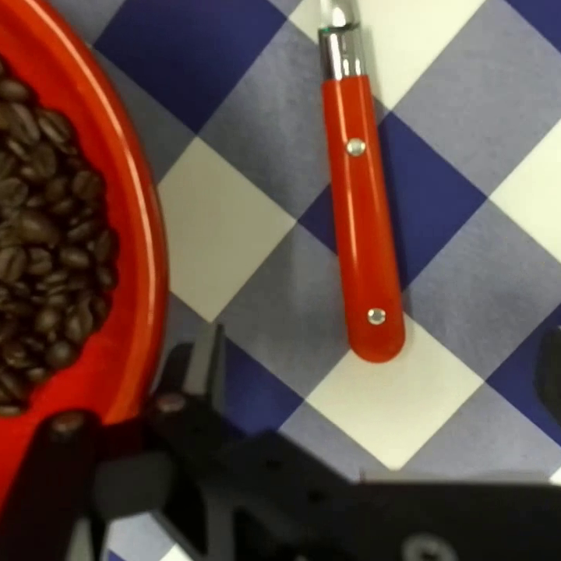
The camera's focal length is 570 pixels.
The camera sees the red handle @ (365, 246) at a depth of 16.7 centimeters.
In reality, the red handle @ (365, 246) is 1.6 centimeters wide.
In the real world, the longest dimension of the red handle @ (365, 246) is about 8.4 centimeters.
